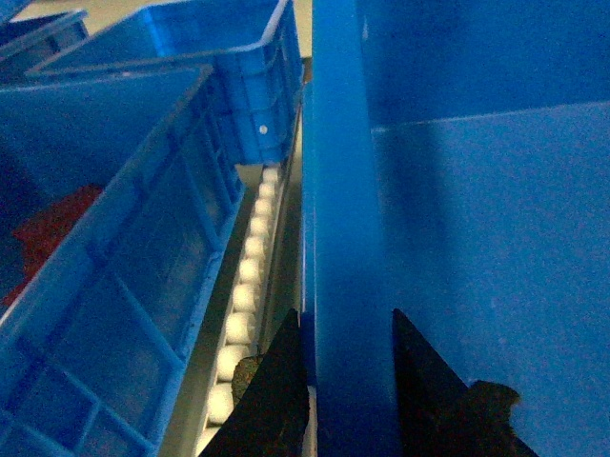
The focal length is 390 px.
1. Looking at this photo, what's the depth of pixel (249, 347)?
34.6cm
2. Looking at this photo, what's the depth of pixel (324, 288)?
8.0cm
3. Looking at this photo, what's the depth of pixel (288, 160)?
58.0cm
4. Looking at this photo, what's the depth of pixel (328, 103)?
10.4cm
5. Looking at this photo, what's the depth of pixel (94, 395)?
22.7cm
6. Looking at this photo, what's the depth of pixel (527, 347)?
21.2cm
